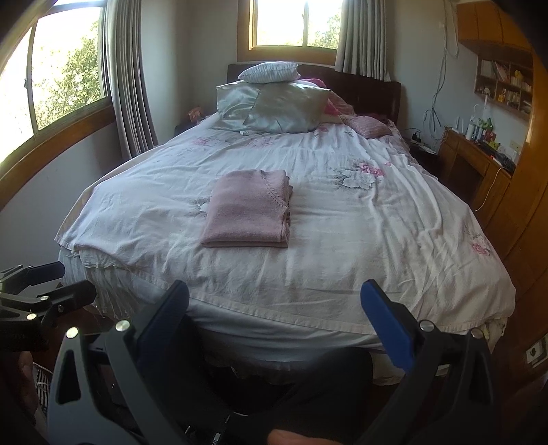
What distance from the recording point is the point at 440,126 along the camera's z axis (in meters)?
1.688

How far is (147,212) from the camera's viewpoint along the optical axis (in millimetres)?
536

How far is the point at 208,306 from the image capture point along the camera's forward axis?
429 millimetres

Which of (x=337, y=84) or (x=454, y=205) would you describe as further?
(x=337, y=84)

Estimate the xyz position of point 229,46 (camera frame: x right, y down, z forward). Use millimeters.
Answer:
(-477, -1891, 1599)

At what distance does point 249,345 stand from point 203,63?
256.4 centimetres

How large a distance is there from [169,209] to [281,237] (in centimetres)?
34.8

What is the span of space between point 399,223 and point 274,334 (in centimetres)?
47.0

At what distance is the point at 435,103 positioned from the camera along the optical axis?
155.4 cm

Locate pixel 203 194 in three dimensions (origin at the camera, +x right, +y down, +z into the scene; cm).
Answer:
(-23.1, -9.4, 64.8)

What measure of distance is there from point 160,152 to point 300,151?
0.672m

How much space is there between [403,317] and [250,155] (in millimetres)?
876

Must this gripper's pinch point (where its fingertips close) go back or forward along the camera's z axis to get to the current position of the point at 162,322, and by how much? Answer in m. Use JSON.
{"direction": "back", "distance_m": 0.049}

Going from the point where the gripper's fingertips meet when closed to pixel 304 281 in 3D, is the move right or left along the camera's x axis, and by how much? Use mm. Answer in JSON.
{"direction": "right", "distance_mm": 62}

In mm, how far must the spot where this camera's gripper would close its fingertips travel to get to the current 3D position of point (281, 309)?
321

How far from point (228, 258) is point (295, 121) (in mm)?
978

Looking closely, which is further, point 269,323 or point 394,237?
point 394,237

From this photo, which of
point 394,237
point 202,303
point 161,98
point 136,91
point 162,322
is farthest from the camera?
point 161,98

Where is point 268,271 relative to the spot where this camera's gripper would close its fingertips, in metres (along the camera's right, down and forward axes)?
(-0.016, 0.067, 0.314)

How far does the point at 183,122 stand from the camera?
198.0 centimetres

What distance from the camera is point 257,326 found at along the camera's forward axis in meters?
0.413

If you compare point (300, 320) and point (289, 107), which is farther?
point (289, 107)

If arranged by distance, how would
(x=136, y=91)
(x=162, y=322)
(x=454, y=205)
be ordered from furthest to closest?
(x=136, y=91), (x=454, y=205), (x=162, y=322)

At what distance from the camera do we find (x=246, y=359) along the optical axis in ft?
1.552

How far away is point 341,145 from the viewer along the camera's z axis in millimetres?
1046

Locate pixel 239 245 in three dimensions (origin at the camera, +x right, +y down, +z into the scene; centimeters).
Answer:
(-8.2, 5.3, 48.8)

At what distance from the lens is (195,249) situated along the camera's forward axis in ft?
1.584
